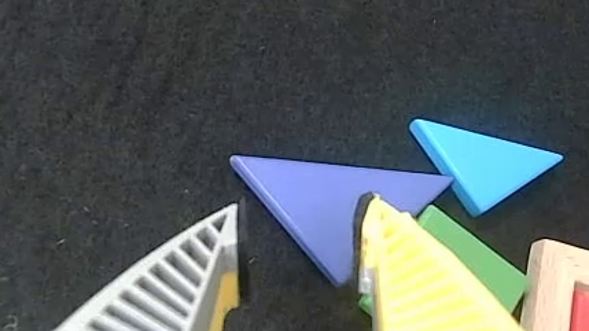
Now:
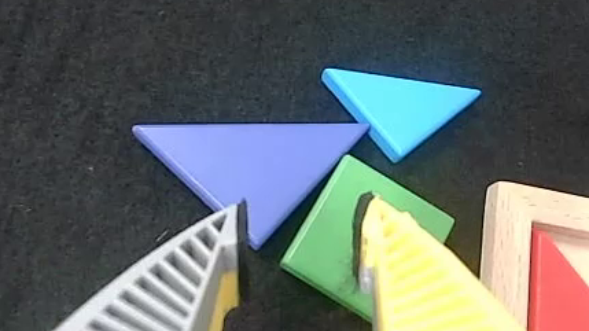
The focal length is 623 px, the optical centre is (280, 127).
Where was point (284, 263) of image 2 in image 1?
[363, 303]
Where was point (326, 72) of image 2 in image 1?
[415, 122]
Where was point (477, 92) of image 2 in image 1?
[558, 157]
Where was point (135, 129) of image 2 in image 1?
[232, 159]
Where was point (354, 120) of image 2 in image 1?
[438, 171]
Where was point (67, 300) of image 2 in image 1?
hidden
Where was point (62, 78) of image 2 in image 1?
[165, 102]
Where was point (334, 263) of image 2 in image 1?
hidden
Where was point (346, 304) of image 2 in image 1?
out of view
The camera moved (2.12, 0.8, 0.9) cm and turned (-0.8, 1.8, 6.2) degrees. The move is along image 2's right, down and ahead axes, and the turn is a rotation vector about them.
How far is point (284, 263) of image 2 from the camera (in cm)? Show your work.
Match in image 1: (363, 303)
Lens distortion: small
Corrected for the turn = (363, 303) rotated by (0.8, -1.8, -6.2) degrees = (361, 284)
Disparity in x = 361 - 284 = 77 px
Pixels from centre = 361 - 280 = 81 px
Depth = (focal length * move right - pixels from centre * move ahead) / disparity = (623 * 2.12 - 81 * 0.9) / 77 = (1320.76 - 72.9) / 77 = 1247.86 / 77 = 16.2 cm
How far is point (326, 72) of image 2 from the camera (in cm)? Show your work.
Match in image 1: (415, 122)
Lens distortion: small
Corrected for the turn = (415, 122) rotated by (0.8, -1.8, -6.2) degrees = (393, 100)
Disparity in x = 393 - 326 = 67 px
Pixels from centre = 393 - 280 = 113 px
Depth = (focal length * move right - pixels from centre * move ahead) / disparity = (623 * 2.12 - 113 * 0.9) / 67 = (1320.76 - 101.7) / 67 = 1219.06 / 67 = 18.2 cm
